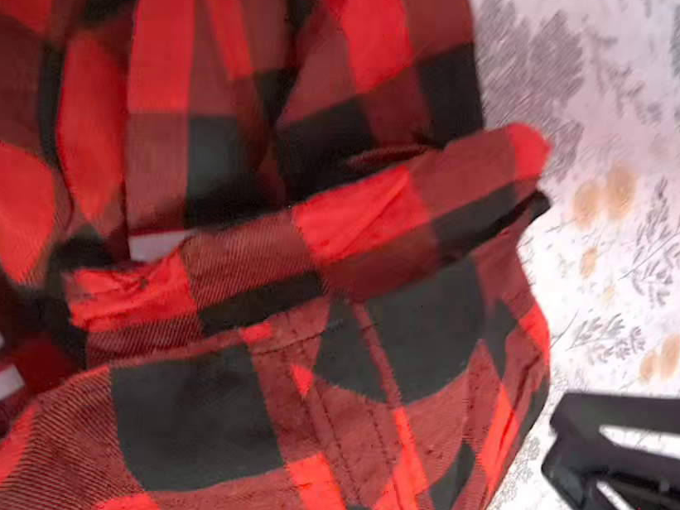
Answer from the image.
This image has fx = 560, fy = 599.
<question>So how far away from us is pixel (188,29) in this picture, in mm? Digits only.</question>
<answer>184</answer>
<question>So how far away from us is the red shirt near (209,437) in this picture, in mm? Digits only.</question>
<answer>183</answer>
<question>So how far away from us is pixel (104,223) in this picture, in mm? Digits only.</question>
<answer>187</answer>
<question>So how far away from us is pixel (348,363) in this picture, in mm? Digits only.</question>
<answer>193</answer>
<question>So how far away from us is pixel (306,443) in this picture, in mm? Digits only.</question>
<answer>192</answer>
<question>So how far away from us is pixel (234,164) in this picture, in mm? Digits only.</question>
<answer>201</answer>
